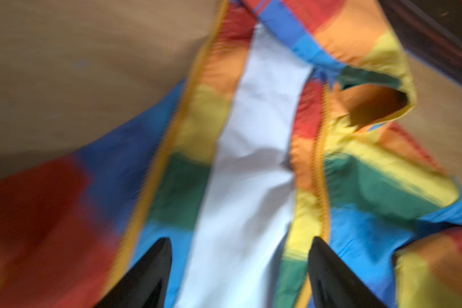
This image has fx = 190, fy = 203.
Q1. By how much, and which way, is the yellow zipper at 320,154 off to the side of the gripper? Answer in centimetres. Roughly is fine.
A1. Best guess: 9cm to the right.

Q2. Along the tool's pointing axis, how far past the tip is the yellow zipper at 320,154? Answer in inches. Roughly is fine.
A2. 5in forward.

